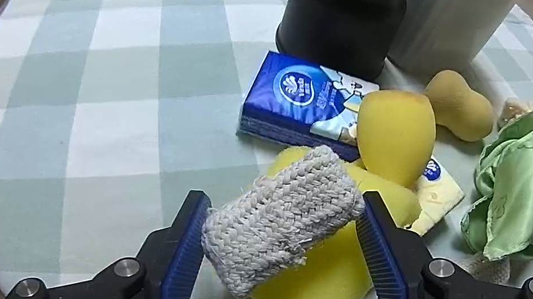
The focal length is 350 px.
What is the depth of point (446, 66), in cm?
27.2
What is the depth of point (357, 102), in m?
0.200
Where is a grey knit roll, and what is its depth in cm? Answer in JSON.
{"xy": [257, 236], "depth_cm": 10.0}
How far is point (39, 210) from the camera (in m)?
0.143
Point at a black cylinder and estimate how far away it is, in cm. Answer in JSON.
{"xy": [346, 0], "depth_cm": 20.5}
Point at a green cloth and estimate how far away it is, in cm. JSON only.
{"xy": [519, 175], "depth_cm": 13.4}
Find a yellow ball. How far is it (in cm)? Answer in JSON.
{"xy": [396, 129], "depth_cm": 14.6}
